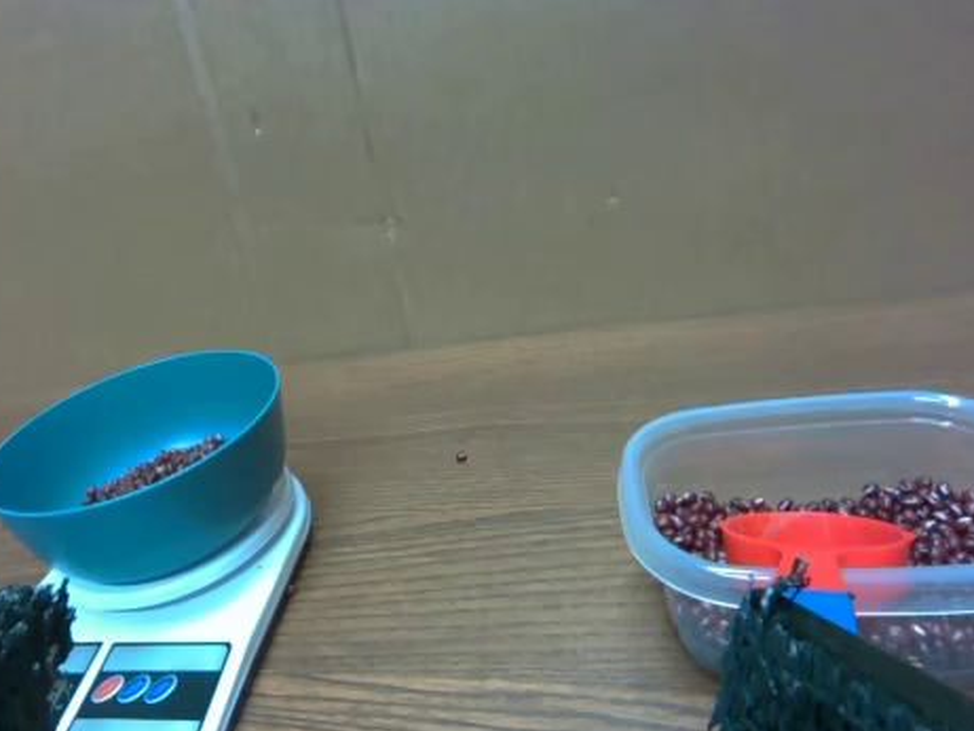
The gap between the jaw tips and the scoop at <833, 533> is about 242 mm.
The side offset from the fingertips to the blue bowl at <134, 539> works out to 128 mm left.
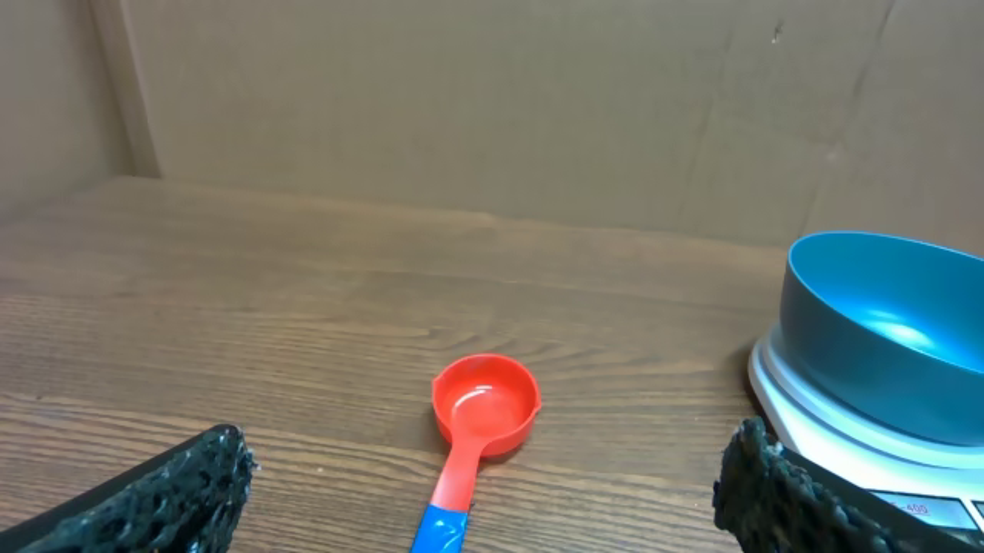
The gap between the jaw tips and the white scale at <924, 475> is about 315 mm.
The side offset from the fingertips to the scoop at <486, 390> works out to 4 mm left.
